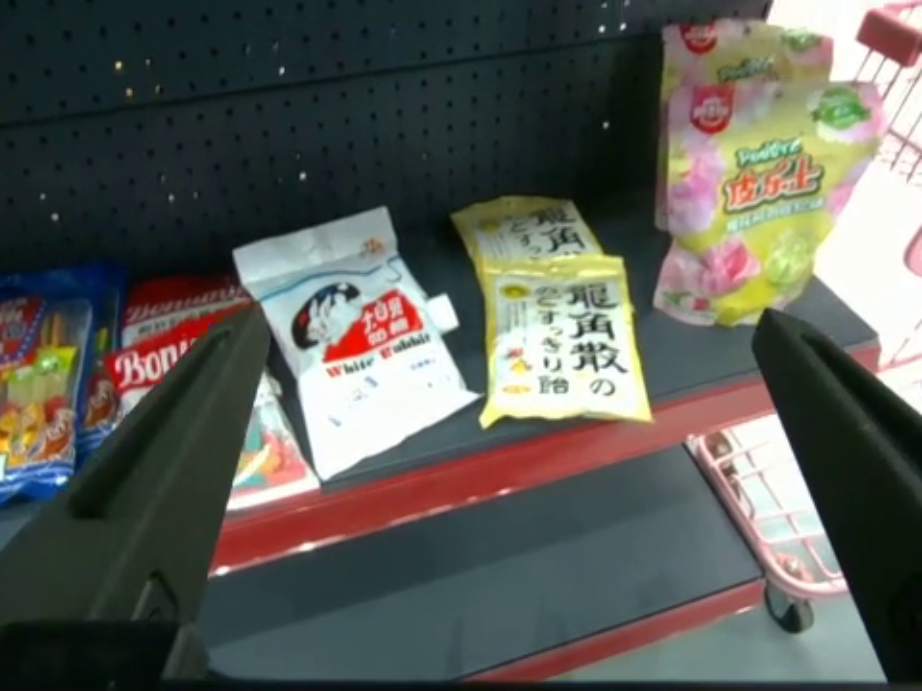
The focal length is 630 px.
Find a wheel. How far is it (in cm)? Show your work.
Position in the image: (790, 613)
Edge pixels: (764, 601), (811, 623)
Apparent size = sqrt((811 - 764)**2 + (623 - 601)**2) = 52 px
Actual size ~ 6.8 cm
Depth = focal length * actual size / apparent size = 630 * 6.8 / 52 = 82.4 cm
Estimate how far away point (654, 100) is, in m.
0.65
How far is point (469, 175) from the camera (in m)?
0.65
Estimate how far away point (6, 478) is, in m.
0.43
